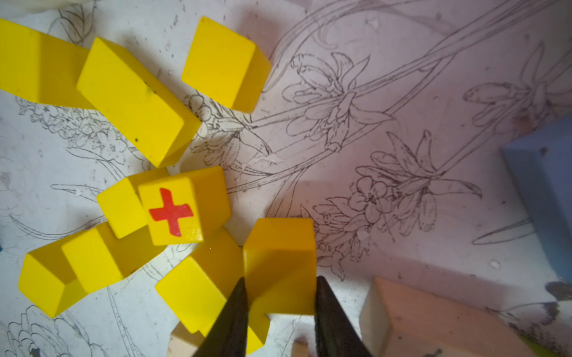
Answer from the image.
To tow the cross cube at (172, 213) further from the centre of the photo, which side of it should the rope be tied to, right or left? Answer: left
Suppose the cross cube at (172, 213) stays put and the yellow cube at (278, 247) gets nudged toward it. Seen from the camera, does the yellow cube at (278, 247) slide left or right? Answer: left
